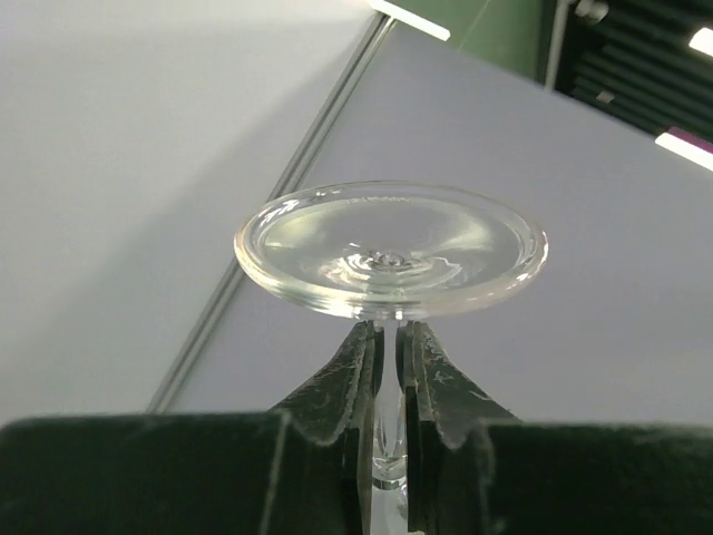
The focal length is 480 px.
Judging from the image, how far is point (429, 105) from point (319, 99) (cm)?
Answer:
20.8
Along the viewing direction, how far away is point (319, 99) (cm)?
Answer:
91.3
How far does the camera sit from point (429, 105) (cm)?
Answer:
87.3
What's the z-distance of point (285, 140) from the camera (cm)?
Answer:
89.2
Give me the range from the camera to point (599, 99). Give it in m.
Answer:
2.884
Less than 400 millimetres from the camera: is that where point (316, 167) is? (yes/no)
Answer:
no
